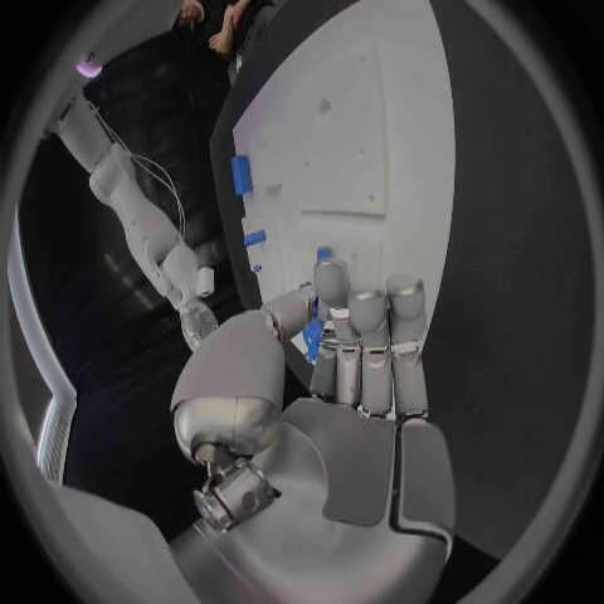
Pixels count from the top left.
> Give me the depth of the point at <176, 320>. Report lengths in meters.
Approximately 1.106 meters
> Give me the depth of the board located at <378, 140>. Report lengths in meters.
Approximately 0.100 meters
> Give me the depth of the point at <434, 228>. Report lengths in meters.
Approximately 0.098 meters
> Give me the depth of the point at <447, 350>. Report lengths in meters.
Approximately 0.117 meters
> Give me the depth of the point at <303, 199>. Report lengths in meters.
Approximately 0.184 meters
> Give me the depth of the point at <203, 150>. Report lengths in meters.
Approximately 0.803 meters
